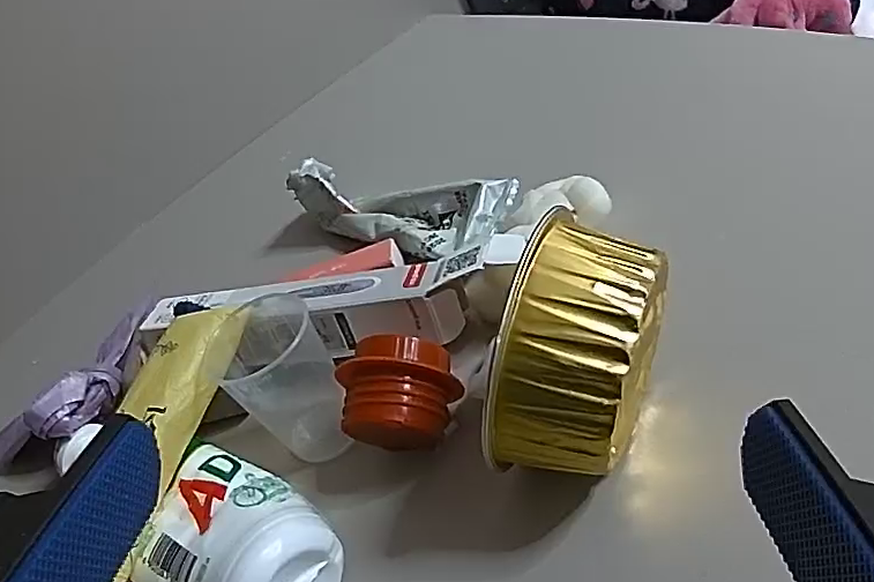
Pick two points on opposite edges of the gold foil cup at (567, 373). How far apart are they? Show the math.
True span: about 6.7 cm
Opposite edges: (542, 469), (604, 235)
Span in the image = sqrt((604 - 542)^2 + (469 - 235)^2) = 242 px
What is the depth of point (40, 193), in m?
0.448
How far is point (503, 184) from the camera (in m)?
0.324
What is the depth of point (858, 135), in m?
0.286
